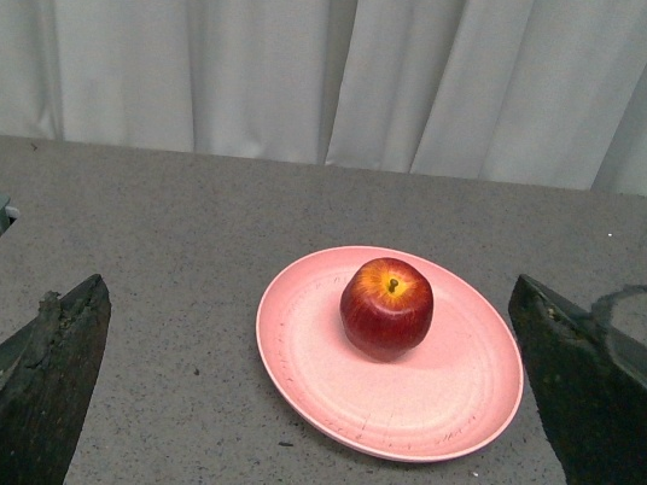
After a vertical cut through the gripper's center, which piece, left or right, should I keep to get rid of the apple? left
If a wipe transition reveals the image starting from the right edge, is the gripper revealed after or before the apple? after
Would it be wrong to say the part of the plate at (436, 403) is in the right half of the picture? no
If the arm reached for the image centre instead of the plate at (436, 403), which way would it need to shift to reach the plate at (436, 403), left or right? right
